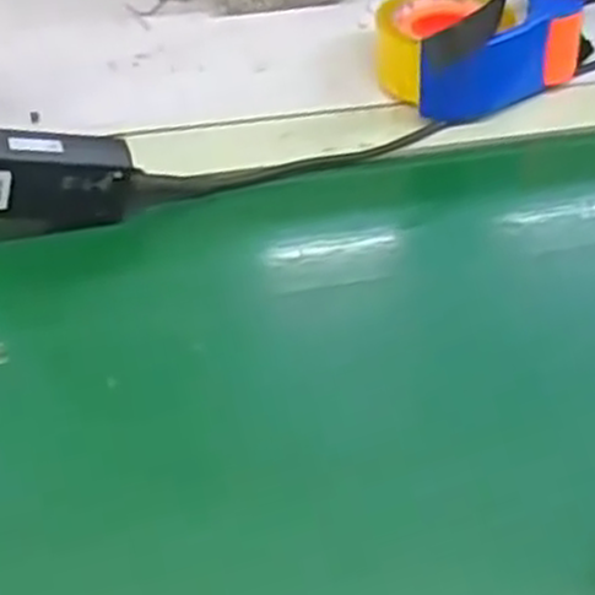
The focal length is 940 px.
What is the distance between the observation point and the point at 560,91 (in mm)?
729

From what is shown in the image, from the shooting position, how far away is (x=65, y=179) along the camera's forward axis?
0.61 metres

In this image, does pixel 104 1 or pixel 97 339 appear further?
pixel 104 1

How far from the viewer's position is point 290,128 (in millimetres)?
723

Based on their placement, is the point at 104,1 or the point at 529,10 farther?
the point at 104,1

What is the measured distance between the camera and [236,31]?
78.0 cm

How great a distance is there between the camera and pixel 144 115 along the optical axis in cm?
72.0

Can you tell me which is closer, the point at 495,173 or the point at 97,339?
the point at 97,339

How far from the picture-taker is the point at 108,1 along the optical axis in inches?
31.27

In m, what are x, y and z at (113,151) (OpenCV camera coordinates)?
(-0.116, -0.093, 0.617)

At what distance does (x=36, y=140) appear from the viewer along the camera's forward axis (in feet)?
1.95

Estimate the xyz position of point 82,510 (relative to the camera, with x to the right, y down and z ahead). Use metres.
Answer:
(-0.153, 0.154, 0.700)

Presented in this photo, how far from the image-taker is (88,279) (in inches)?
27.80

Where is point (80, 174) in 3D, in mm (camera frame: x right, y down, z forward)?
(-135, -77, 608)

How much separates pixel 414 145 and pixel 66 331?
0.29m

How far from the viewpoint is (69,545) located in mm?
693

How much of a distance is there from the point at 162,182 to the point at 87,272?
0.11 meters

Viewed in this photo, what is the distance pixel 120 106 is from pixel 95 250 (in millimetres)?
112

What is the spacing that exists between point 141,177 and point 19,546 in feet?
0.90

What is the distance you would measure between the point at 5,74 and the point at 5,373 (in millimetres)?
227

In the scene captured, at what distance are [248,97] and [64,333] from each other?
0.22 m
